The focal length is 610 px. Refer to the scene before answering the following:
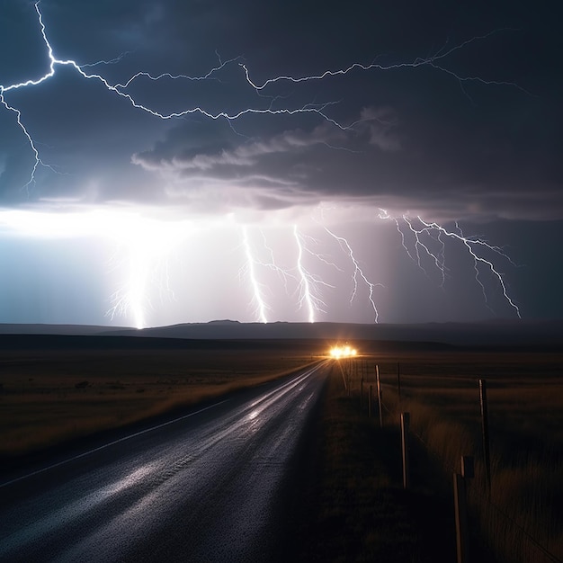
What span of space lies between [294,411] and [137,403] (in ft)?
31.0

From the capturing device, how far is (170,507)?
8.85 meters

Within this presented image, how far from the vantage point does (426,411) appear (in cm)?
2017

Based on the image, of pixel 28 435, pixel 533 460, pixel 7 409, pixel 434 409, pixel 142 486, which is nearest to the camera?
pixel 142 486

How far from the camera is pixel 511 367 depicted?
6856cm

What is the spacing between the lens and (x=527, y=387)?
38.1 meters

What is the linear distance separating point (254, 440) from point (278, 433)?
5.03ft

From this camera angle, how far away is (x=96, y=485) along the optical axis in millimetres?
10242

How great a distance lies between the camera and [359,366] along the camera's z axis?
72.6 metres

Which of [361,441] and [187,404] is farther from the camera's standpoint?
[187,404]

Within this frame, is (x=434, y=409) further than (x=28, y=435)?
Yes

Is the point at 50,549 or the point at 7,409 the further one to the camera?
the point at 7,409

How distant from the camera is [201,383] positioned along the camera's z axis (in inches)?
1833

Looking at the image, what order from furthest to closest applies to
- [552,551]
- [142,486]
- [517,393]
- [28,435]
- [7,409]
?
[517,393] → [7,409] → [28,435] → [142,486] → [552,551]

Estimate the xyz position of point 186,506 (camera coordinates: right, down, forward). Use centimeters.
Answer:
(-138, 328, 891)

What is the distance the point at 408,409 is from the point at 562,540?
13.4m

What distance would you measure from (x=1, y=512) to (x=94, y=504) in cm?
125

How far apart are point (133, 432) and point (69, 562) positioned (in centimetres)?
1127

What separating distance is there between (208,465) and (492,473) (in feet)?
17.5

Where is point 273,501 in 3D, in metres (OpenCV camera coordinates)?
(-0.11, 3.30, 9.21)

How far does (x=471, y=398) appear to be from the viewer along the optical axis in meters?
28.3

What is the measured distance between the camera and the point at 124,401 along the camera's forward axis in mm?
30297

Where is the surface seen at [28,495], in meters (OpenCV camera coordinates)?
(-3.91, 3.31, 9.47)
